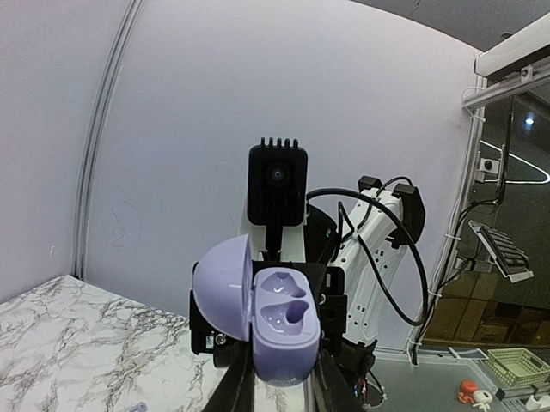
Question: How long is a straight line from the fingertips to the lilac charging case located at (278,305)? Round it.
Answer: 0.02 metres

